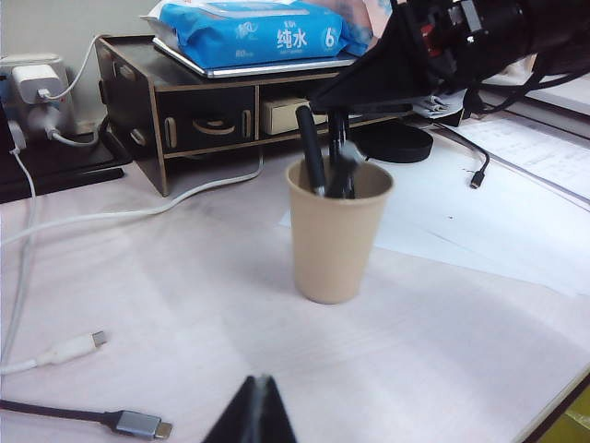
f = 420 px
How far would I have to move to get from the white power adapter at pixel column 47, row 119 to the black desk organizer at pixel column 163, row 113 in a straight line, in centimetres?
20.6 cm
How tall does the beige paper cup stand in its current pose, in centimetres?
9.2 cm
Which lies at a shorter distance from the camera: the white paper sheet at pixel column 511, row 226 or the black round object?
The white paper sheet
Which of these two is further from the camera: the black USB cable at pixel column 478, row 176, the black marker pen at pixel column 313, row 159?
The black USB cable
